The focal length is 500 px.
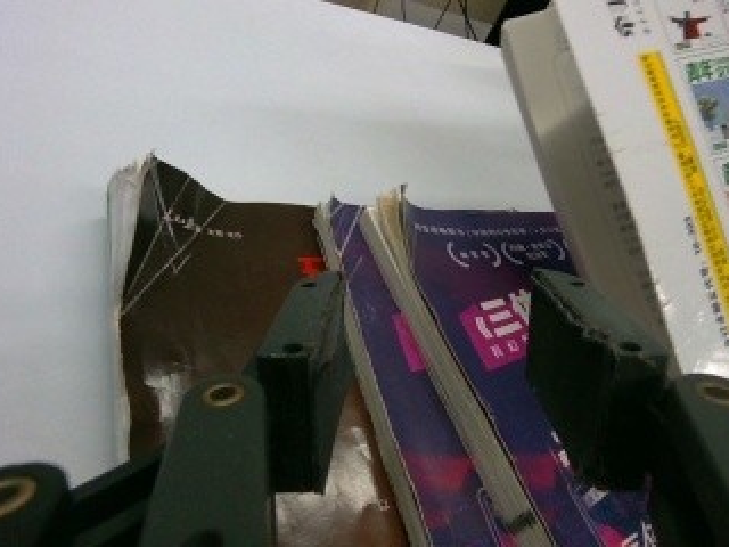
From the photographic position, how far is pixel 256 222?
20.4 centimetres

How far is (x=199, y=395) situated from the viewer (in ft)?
0.233

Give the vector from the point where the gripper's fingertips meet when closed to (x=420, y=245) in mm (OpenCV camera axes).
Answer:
(6, -20, 95)

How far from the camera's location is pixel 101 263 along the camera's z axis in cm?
17.6

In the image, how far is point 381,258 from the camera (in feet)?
0.645

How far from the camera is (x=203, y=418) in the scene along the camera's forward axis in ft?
0.217

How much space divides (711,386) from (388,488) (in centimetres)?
10.8

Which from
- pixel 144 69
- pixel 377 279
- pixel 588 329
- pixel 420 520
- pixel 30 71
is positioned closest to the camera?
pixel 588 329

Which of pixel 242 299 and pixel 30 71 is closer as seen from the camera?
pixel 242 299

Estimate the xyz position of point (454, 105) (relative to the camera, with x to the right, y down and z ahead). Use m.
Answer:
(0.067, -0.124, 0.363)

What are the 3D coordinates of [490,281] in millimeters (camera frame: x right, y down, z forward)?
(54, 3, 208)

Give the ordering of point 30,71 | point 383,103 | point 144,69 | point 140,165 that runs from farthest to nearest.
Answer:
point 383,103 → point 144,69 → point 30,71 → point 140,165

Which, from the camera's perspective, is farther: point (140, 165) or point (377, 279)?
point (377, 279)

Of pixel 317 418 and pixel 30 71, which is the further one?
pixel 30 71

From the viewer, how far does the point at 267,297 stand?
18.3 cm

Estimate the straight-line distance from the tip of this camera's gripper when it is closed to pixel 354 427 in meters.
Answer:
0.068

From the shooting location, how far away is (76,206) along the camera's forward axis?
7.40 inches

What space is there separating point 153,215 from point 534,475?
5.84 inches

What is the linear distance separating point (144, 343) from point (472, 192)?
201 mm

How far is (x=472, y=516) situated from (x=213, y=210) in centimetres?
14.2

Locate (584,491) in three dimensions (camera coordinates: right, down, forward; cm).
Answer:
(7.0, 7.0, 15.3)

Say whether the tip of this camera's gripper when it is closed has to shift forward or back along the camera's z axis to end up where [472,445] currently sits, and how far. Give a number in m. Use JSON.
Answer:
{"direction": "forward", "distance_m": 0.045}

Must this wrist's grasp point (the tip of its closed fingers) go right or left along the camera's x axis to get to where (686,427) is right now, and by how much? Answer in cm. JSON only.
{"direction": "right", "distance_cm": 2.2}

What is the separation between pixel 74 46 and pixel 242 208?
13.2 centimetres

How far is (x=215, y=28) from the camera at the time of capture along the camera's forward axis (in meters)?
0.312

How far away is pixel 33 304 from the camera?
0.159 meters
